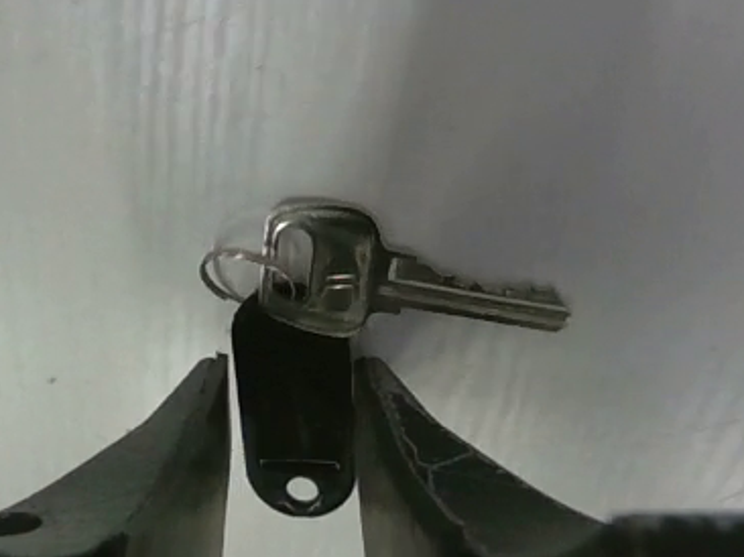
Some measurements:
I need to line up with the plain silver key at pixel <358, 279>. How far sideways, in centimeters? right 1.1 cm
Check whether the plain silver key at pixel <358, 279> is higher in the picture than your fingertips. yes
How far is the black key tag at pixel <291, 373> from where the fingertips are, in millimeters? 8 mm
